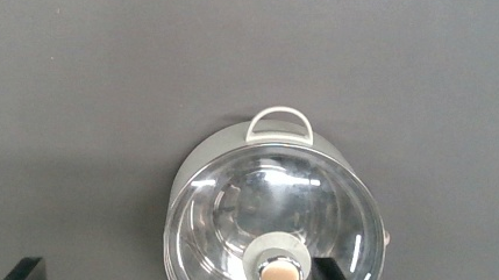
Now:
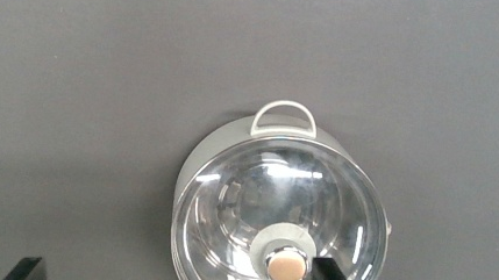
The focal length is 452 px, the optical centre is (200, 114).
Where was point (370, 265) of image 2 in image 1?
[368, 274]
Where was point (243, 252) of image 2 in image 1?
[238, 259]
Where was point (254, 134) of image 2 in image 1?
[249, 140]
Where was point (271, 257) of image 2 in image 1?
[264, 266]
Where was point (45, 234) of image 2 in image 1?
[40, 236]
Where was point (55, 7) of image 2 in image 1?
[52, 8]
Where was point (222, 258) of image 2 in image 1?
[217, 264]
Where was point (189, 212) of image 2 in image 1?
[182, 217]
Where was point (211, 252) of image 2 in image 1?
[205, 259]
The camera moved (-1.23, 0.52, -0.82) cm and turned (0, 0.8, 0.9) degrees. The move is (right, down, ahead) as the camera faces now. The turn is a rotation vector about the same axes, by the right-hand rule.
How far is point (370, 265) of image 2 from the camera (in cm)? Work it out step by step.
Match in image 1: (368, 274)
Lens distortion: small
Without the rotation = (368, 274) rotated by (0, -0.8, -0.9) degrees = (363, 271)
Disparity in x = 363 − 370 = -7 px, too small to triangulate
Depth ≈ 52.7 cm
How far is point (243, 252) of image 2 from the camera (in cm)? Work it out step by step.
Match in image 1: (238, 259)
Lens distortion: small
Without the rotation = (238, 259) rotated by (0, -0.8, -0.9) degrees = (234, 258)
Disparity in x = 234 − 243 = -9 px, too small to triangulate
Depth ≈ 59.2 cm
